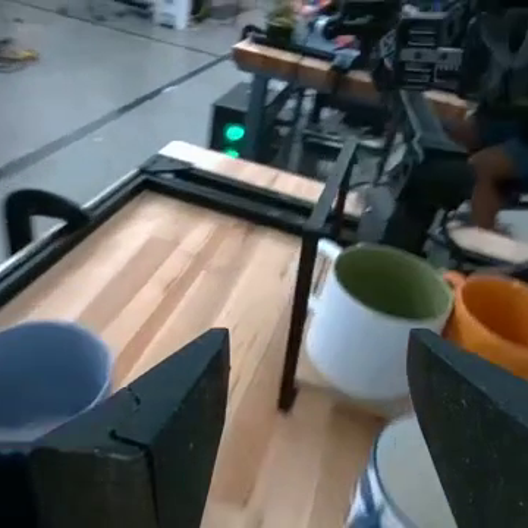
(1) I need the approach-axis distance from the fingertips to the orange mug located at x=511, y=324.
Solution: 0.245 m
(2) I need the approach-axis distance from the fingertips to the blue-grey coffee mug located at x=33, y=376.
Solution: 0.172 m
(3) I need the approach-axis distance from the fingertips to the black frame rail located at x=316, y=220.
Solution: 0.225 m
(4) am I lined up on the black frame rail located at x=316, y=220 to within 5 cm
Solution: yes
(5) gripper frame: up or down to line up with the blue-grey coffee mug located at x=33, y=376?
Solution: down
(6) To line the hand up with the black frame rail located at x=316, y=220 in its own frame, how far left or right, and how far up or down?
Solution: 0.013 m to the right / 0.026 m down
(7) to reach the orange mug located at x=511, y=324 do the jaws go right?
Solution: yes
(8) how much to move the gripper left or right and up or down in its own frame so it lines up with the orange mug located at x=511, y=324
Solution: 0.173 m to the right / 0.117 m down
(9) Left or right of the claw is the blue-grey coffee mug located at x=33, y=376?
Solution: left
